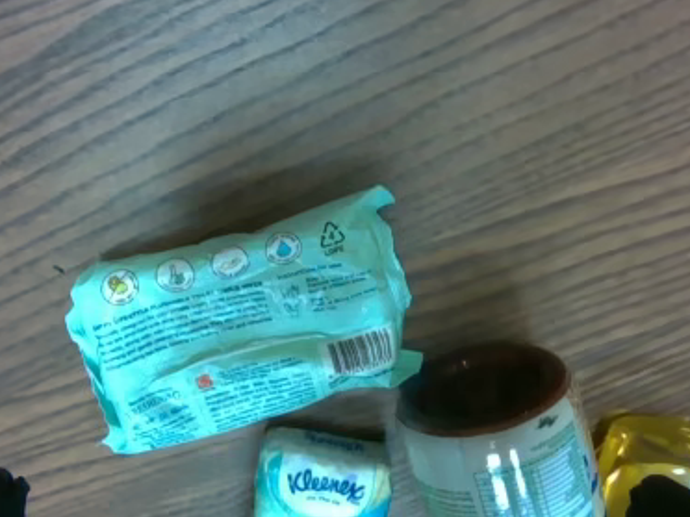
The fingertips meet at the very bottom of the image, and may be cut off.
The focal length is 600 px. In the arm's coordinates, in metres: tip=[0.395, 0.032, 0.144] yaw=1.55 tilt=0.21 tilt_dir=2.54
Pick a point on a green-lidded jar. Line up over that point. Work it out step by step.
Green-lidded jar: pixel (488, 414)
Going straight down, the gripper lands at: (302, 292)
Error right in the image ≈ 0.060 m
Error up in the image ≈ -0.035 m
Image right, in the arm's axes = (cos(yaw), sin(yaw)) = (cos(1.55), sin(1.55)) = (0.021, 1.000)
Image up, in the arm's axes = (-sin(yaw), cos(yaw)) = (-1.000, 0.021)
Move = error right · image right + error up · image up = 0.060 · (0.021, 1.000) + (-0.035) · (-1.000, 0.021) = (0.036, 0.059) m
New position = tip + move = (0.395, 0.032) + (0.036, 0.059) = (0.431, 0.091) m
Distance to move = √(0.036² + 0.059²) = 0.069 m
Already lined up (within 0.02 m)? 0.069 ≥ 0.02, so no
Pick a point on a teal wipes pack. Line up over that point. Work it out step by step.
Teal wipes pack: pixel (323, 488)
Going straight down, the gripper lands at: (302, 292)
Error right in the image ≈ 0.007 m
Error up in the image ≈ -0.077 m
Image right, in the arm's axes = (cos(yaw), sin(yaw)) = (cos(1.55), sin(1.55)) = (0.021, 1.000)
Image up, in the arm's axes = (-sin(yaw), cos(yaw)) = (-1.000, 0.021)
Move = error right · image right + error up · image up = 0.007 · (0.021, 1.000) + (-0.077) · (-1.000, 0.021) = (0.077, 0.005) m
New position = tip + move = (0.395, 0.032) + (0.077, 0.005) = (0.472, 0.037) m
Distance to move = √(0.077² + 0.005²) = 0.077 m
Already lined up (within 0.02 m)? 0.077 ≥ 0.02, so no
